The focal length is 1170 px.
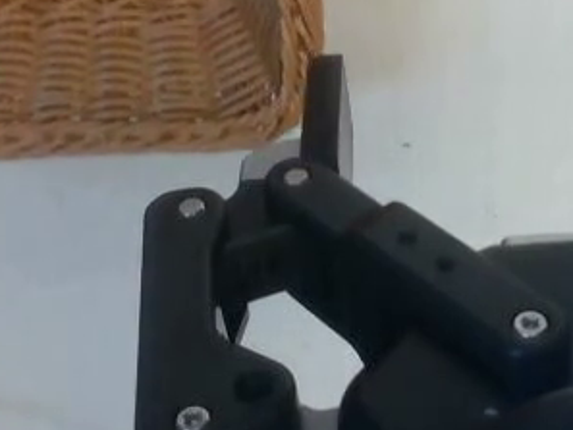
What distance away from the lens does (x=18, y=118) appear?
455 millimetres

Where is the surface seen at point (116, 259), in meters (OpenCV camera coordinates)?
(-0.083, 0.022, 0.589)

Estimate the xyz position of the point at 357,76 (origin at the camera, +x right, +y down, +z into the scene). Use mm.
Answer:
(30, -60, 502)

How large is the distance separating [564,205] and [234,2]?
191 millimetres

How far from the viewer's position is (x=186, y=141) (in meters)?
0.445

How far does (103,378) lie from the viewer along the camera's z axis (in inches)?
25.77

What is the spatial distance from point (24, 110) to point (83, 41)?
0.037 m

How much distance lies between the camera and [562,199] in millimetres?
543

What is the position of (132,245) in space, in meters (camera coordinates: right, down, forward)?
(-0.075, 0.015, 0.583)

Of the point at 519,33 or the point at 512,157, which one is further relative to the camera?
the point at 512,157

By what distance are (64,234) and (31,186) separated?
0.032 metres

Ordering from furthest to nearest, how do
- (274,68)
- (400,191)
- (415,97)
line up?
(400,191)
(415,97)
(274,68)

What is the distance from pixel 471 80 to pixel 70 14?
16.6 cm

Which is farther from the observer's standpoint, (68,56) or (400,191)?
(400,191)

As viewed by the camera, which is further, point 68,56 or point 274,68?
point 68,56

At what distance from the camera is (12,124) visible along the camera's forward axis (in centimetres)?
45.2

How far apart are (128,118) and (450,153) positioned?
15.4 cm

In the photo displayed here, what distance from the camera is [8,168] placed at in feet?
1.807

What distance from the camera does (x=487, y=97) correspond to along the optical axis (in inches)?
19.87

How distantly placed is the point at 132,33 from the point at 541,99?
0.175 metres

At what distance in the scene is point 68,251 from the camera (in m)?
0.587

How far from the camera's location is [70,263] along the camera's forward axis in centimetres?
59.2

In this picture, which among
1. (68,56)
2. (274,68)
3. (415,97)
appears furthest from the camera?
(415,97)
